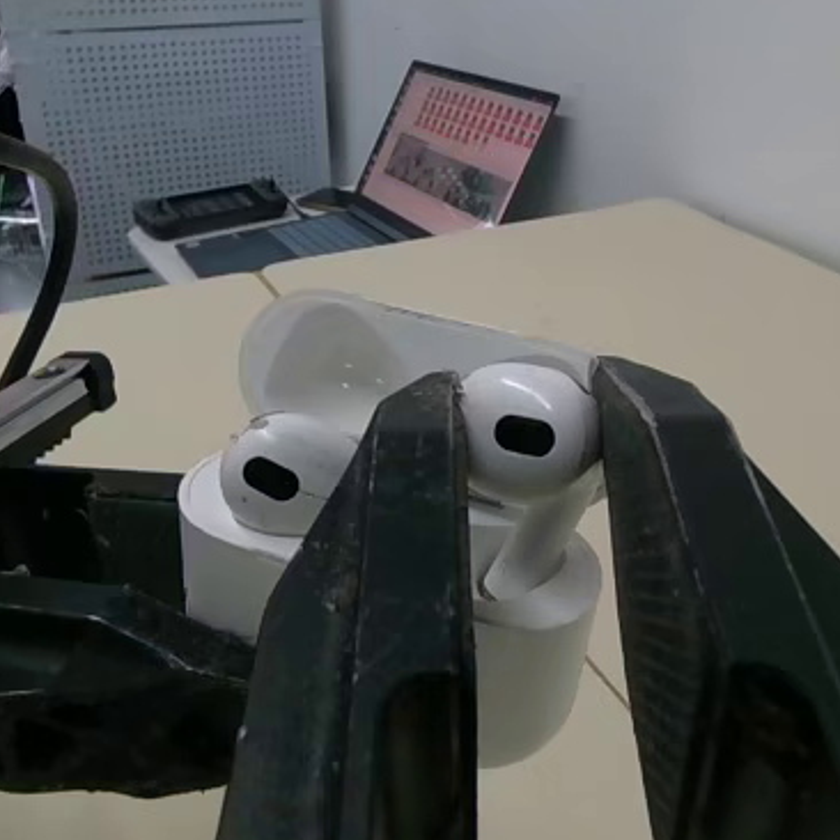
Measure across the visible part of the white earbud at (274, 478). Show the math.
True size ≈ 1.5 cm
Endpoints: (246, 524), (311, 419)
Size in the image = sqrt((311 - 246)^2 + (524 - 419)^2) = 123 px
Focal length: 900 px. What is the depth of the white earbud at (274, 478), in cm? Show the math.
Depth = focal length * true size / size in the image = 900 * 1.5 / 123 = 11.0 cm
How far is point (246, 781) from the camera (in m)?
0.055
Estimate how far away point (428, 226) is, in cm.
110.2
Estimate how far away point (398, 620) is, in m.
0.062
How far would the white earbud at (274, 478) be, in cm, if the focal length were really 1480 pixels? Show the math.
Depth = focal length * true size / size in the image = 1480 * 1.5 / 123 = 18.0 cm
